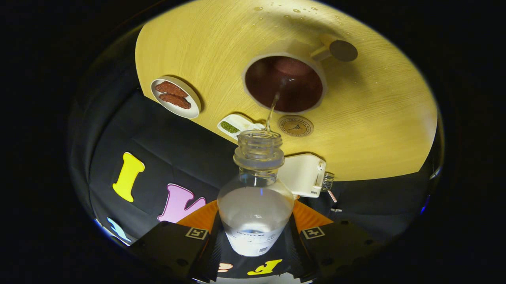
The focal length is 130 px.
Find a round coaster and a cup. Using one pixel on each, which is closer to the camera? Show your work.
Round coaster: at (295, 126), depth ≈ 31.9 cm
Cup: at (284, 83), depth ≈ 16.8 cm
Depths: 16.8 < 31.9
Closer to the camera: cup
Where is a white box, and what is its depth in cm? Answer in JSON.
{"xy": [303, 174], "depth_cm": 37.3}
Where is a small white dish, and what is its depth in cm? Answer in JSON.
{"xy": [235, 126], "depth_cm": 41.5}
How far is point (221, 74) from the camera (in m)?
0.230
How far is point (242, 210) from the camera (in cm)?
8.4
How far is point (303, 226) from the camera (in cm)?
7.7
